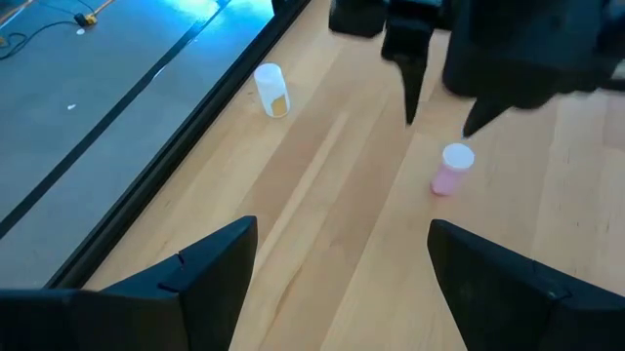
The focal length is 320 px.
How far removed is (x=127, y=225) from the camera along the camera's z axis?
13.76 inches

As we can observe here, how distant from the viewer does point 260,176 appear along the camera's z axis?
1.203ft

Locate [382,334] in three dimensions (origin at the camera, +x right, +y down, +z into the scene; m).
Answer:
(0.058, 0.137, 0.274)

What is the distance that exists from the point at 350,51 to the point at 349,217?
0.848ft

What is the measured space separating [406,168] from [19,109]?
2325mm

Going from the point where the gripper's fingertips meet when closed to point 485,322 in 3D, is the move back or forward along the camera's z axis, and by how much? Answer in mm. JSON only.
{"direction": "back", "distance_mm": 33}

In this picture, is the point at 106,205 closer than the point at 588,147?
No

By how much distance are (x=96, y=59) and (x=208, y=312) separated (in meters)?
2.423

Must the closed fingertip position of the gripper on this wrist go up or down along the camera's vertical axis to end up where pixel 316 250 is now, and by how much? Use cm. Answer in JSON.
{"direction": "down", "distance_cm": 5.3}

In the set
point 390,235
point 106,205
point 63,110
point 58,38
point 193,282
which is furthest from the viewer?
point 58,38

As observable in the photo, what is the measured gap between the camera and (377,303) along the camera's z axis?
287mm

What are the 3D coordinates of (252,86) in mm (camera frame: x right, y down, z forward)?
(-88, -129, 441)

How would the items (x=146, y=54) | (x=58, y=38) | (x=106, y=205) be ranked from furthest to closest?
1. (x=58, y=38)
2. (x=146, y=54)
3. (x=106, y=205)

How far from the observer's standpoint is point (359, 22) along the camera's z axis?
0.586 ft

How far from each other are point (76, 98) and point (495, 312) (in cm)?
226.0

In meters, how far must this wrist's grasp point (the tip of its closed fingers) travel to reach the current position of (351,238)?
0.216

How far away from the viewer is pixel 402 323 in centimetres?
27.7

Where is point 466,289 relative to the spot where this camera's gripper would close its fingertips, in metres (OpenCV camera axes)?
(0.030, 0.010, -0.026)

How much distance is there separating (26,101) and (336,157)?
89.18 inches

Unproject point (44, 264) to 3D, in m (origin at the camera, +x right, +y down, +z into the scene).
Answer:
(-1.126, 0.359, 1.299)

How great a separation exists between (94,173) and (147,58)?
0.806 meters

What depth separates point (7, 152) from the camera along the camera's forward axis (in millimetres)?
1629

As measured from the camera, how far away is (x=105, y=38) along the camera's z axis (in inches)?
80.26

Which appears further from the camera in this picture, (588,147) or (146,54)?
(146,54)

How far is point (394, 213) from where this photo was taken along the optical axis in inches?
12.91

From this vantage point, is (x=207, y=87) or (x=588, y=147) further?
(x=207, y=87)

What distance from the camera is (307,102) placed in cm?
41.5
